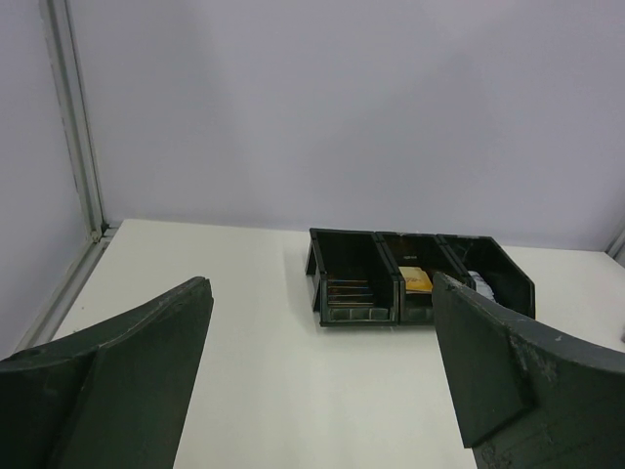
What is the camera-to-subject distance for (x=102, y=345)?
0.079 metres

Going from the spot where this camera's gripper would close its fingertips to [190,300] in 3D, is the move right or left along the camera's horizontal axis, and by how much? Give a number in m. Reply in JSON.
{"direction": "left", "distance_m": 0.043}

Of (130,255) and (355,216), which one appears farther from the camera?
(355,216)

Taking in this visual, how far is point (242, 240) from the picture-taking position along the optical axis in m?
0.744

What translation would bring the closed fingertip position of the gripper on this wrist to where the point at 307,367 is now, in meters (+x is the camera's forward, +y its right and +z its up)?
(0.365, -0.015, -0.160)

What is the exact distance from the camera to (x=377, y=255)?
639 millimetres

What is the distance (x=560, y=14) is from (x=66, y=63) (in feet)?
2.671

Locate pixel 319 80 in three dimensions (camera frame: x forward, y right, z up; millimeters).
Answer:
(661, 4, 268)

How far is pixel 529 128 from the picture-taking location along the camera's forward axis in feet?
2.467

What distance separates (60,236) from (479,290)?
73.5 cm

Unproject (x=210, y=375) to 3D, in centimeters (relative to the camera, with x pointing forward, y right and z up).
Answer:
(48.3, -13.6, -17.9)

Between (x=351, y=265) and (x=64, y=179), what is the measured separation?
20.27 inches

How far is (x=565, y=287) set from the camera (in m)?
0.768

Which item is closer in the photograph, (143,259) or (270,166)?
(143,259)

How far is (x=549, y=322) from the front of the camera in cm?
66.6

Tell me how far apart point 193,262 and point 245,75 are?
333 millimetres

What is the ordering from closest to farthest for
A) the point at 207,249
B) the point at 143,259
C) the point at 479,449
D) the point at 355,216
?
the point at 479,449 → the point at 143,259 → the point at 207,249 → the point at 355,216

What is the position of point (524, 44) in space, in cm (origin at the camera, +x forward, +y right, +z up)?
(66.3, 36.5, 33.5)

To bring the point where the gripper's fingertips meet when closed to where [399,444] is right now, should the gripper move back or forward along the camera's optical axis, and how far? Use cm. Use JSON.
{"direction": "forward", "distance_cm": 29.3}

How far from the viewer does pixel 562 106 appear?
73.3 cm

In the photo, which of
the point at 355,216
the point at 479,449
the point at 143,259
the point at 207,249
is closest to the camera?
the point at 479,449

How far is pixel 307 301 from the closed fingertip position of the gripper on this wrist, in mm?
486

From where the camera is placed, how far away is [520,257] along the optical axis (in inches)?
33.24

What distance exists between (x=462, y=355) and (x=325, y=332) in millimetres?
473

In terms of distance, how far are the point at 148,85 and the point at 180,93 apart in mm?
51

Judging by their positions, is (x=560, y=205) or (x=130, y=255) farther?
(x=560, y=205)

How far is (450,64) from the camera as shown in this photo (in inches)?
26.37
